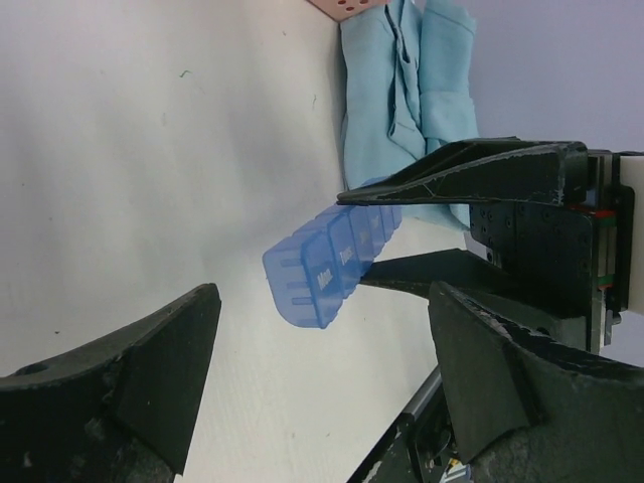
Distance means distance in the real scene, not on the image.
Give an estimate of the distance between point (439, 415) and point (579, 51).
54.9cm
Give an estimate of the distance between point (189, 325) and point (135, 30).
18.0cm
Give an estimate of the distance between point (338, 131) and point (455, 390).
29.6cm
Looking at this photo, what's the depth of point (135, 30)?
21.1cm
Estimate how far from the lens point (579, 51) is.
57.1cm
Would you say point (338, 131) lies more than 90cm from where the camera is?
No
